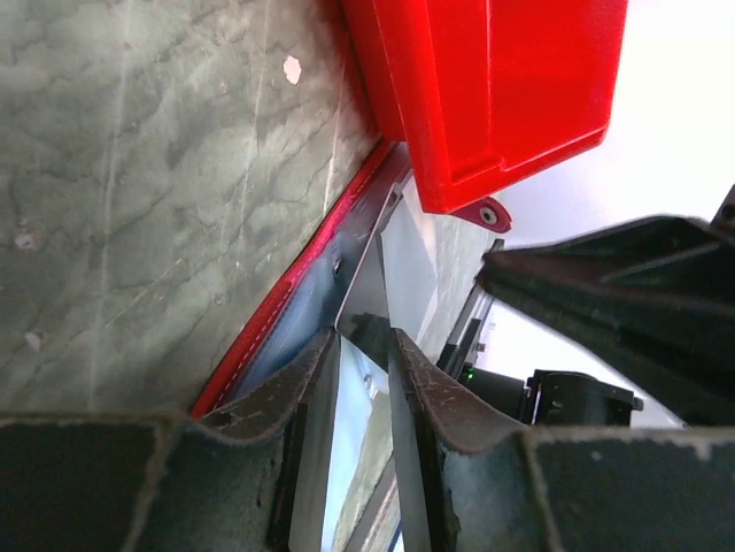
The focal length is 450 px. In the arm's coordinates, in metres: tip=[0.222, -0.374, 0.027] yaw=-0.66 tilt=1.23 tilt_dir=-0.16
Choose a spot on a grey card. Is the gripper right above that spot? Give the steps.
Grey card: at (368, 293)
Where the gripper would land: (346, 330)
Gap right in the picture ≈ 0.012 m
Gap up in the picture ≈ 0.008 m
Picture right, in the arm's axes = (cos(yaw), sin(yaw)) = (cos(-0.66), sin(-0.66)) = (0.790, -0.613)
Picture up, in the arm's axes = (-sin(yaw), cos(yaw)) = (0.613, 0.790)
Move = gap right · picture right + gap up · picture up = 0.012 · (0.790, -0.613) + 0.008 · (0.613, 0.790) = (0.014, -0.001) m
New position = tip + move = (0.222, -0.374) + (0.014, -0.001) = (0.236, -0.375) m
Distance to move = √(0.014² + (-0.001)²) = 0.014 m
Lined up (within 0.02 m)? 0.014 < 0.02, so yes
